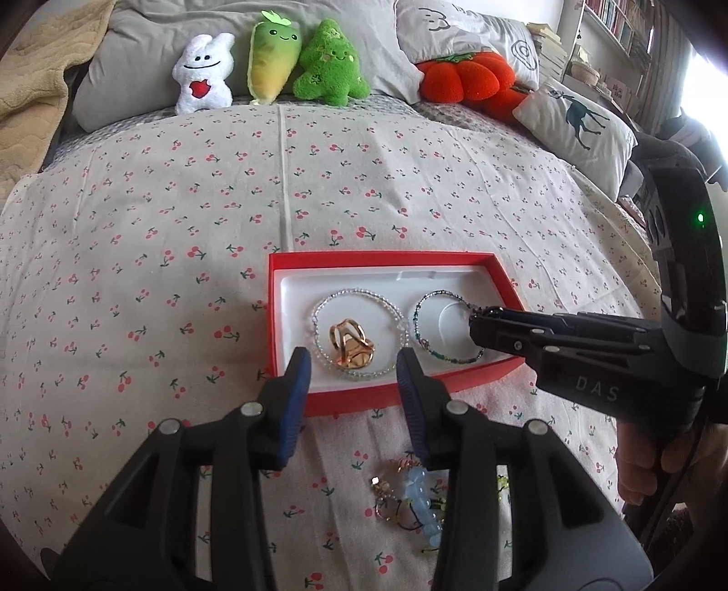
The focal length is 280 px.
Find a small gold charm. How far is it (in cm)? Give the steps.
Position in the image: (355, 349)
Opposite edges: (346, 319), (359, 368)
Size in pixels = √((359 − 346)² + (368 − 319)²) = 51 px
Physical size ≈ 2.9 cm
Depth = focal length × physical size / size in pixels = 280 × 2.9 / 51 = 15.9 cm
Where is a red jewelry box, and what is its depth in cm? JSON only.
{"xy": [355, 397], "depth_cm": 13.5}
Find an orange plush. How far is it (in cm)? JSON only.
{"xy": [478, 81], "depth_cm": 54.1}
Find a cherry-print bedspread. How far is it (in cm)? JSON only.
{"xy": [135, 251], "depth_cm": 20.5}
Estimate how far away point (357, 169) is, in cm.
31.7
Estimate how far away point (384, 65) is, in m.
0.515
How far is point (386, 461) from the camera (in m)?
0.155
